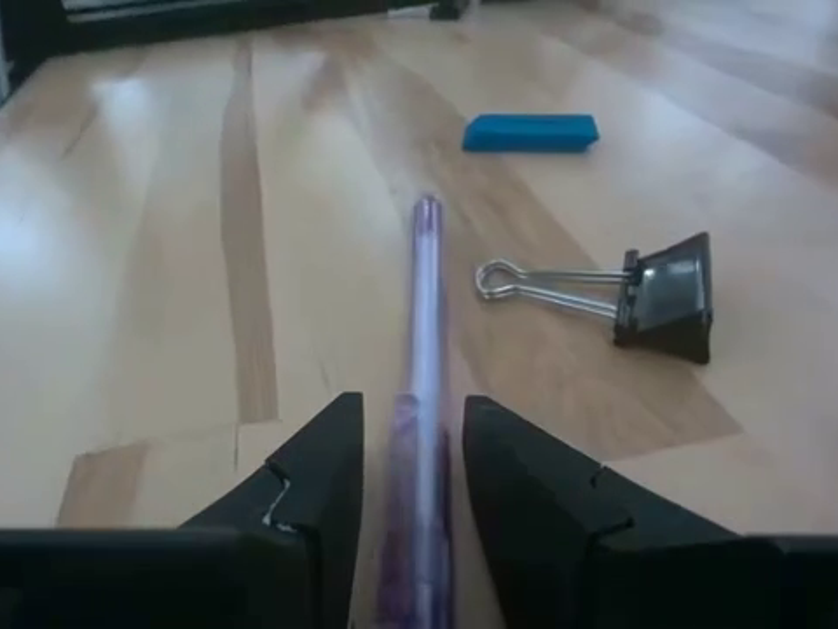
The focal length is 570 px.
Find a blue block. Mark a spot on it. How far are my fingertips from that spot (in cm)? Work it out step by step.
Where the fingertips would meet: at (416, 415), depth ≈ 10.9 cm
Blue block: at (529, 130), depth ≈ 22.6 cm
Forward = object depth - fingertip depth = 22.6 - 10.9 = 11.7 cm
Right of the fingertips ≈ 5.7 cm
Down from the fingertips ≈ -9.4 cm
Distance = sqrt(forward^2 + right^2 + down^2) = sqrt(11.7^2 + 5.7^2 + (-9.4)^2) = 16.1 cm
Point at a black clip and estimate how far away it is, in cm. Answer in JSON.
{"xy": [639, 290], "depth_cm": 14.2}
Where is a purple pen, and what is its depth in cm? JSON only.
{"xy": [423, 332], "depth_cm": 14.4}
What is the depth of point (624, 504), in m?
0.064
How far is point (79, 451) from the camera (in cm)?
12.6
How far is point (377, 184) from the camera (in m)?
0.217
